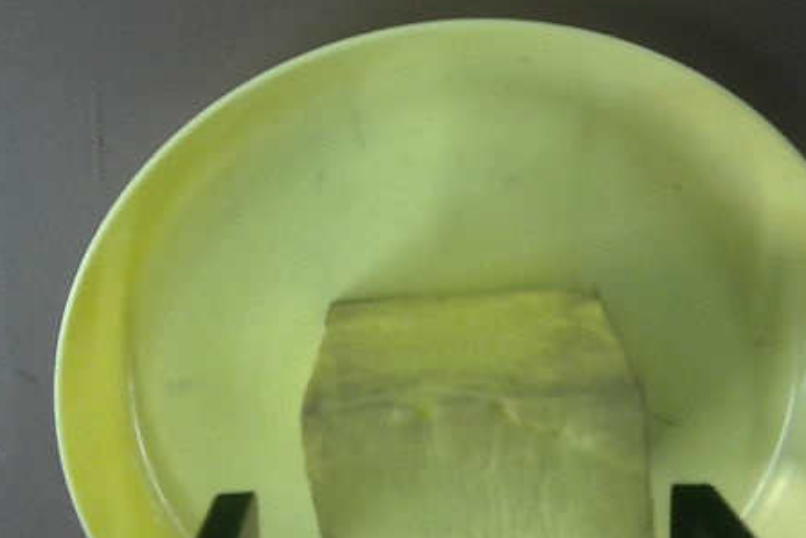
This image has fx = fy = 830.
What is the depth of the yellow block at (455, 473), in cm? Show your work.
True size ≈ 5.7 cm
Edge pixels: (310, 481), (648, 463)
Apparent size = √((648 − 310)² + (481 − 463)²) = 338 px
Distance from the camera = focal length × true size ÷ apparent size = 830 × 5.7 ÷ 338 = 14.0 cm
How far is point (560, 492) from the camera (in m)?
0.141
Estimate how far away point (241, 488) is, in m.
0.211
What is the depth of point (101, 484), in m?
0.196
